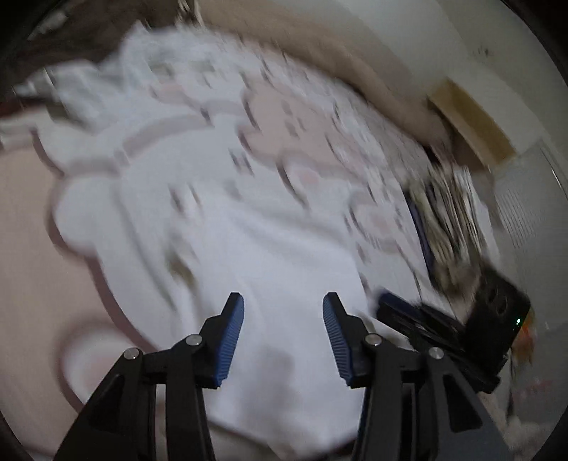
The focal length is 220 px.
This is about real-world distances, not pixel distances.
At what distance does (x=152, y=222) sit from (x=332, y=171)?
29.7 cm

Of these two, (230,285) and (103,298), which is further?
(230,285)

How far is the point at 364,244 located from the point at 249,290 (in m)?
0.200

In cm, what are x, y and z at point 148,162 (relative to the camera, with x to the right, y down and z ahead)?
(-13.4, -8.1, 18.0)

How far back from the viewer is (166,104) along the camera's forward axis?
0.230m

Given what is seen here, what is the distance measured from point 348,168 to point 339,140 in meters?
0.106

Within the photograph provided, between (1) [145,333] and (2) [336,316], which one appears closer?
(2) [336,316]

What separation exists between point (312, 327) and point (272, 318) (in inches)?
1.72

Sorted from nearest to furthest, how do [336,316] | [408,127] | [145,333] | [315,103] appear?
[336,316] < [145,333] < [315,103] < [408,127]

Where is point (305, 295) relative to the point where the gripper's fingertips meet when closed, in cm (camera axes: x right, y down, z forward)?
(2.4, 1.8, 7.9)

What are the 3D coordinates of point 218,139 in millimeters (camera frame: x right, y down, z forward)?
(-81, -131, 247)

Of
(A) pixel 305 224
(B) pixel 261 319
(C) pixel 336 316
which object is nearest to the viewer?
(C) pixel 336 316

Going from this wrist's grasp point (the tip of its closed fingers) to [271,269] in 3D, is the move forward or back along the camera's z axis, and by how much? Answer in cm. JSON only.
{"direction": "forward", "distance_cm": 7.3}

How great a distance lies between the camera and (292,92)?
0.453m

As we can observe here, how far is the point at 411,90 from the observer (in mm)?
1080

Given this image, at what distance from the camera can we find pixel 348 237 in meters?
0.291

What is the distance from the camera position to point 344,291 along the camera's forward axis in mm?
241

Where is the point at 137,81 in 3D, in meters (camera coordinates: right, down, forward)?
(-0.219, -0.246, 0.207)

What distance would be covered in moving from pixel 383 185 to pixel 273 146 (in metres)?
0.311

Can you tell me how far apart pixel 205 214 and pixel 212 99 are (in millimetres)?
228

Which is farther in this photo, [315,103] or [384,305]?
[315,103]

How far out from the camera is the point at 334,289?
233 millimetres

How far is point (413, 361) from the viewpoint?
63 mm

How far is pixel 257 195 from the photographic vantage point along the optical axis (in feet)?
0.780

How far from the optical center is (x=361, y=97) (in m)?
0.905

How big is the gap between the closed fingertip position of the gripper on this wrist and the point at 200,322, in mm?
67

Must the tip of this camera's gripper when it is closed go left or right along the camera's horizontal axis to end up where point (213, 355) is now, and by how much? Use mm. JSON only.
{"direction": "left", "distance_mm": 25}
